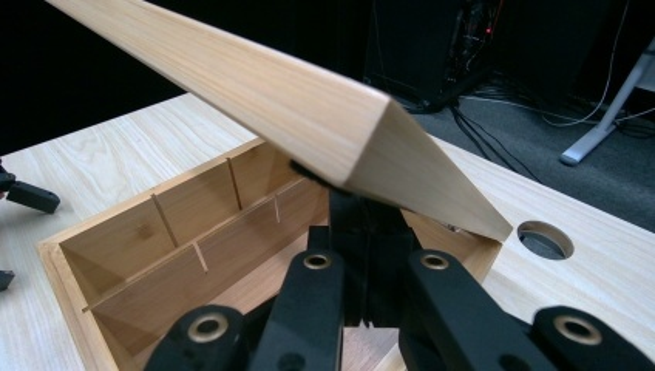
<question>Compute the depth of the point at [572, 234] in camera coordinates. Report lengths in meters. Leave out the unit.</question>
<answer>0.34</answer>
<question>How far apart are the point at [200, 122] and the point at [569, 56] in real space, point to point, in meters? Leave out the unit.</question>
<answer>1.99</answer>
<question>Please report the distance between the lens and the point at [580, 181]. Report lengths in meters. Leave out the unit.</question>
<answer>1.43</answer>
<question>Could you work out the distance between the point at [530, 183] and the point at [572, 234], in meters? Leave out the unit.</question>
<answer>0.08</answer>
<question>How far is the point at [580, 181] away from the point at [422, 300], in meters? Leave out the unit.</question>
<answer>1.74</answer>
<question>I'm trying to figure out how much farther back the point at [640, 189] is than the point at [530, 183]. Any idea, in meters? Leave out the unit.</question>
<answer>1.00</answer>
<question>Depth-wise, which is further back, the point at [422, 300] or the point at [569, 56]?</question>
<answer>point at [569, 56]</answer>
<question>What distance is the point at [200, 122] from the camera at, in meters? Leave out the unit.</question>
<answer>0.50</answer>
